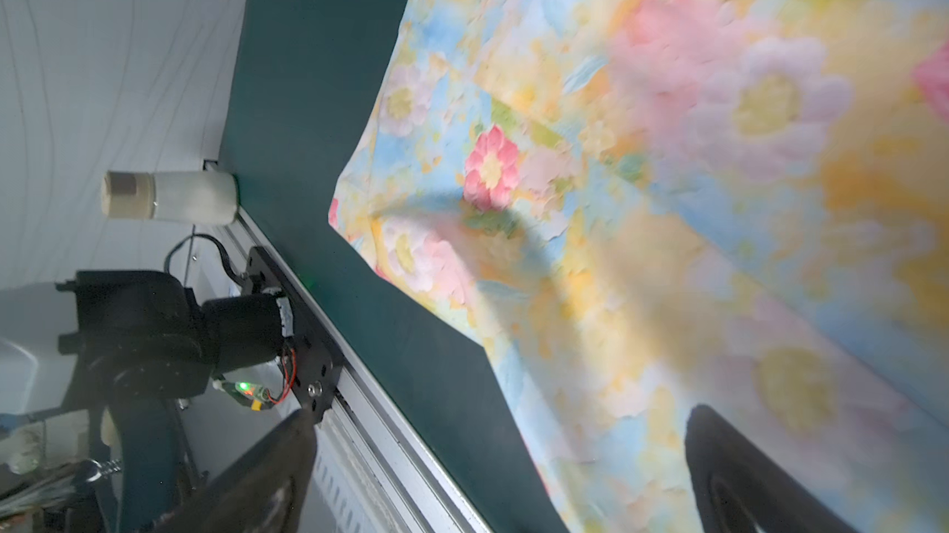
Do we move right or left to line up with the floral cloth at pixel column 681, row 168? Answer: right
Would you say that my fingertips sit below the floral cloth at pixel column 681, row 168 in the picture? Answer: yes
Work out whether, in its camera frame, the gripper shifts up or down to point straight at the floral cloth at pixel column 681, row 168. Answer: up
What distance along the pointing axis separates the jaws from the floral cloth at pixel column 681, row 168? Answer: 8.8 cm
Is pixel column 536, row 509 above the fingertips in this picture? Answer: no
